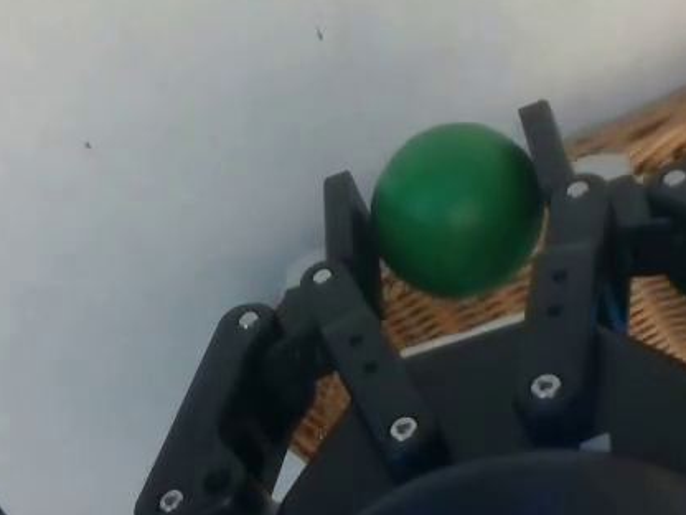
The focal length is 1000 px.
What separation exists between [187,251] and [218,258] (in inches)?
0.57

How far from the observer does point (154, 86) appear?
15.88 inches

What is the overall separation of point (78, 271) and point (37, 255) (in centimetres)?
2.0

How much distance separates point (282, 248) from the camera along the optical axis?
17.65 inches

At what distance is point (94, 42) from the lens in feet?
1.293

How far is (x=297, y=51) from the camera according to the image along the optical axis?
0.386 m

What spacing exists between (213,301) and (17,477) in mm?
199

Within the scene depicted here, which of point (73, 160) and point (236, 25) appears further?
point (73, 160)

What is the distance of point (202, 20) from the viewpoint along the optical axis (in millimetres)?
383

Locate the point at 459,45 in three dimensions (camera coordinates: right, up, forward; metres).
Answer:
(0.043, 0.078, 0.377)

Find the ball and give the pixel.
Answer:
(457, 208)

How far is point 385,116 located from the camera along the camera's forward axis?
40.0 centimetres

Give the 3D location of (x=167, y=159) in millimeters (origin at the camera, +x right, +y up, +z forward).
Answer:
(-74, 41, 424)

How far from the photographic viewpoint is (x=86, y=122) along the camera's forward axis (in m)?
0.418

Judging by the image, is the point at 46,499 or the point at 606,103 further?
the point at 46,499

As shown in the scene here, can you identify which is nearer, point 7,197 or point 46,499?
point 7,197

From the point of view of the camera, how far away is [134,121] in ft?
1.360

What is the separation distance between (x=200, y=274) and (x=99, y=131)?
0.082 meters
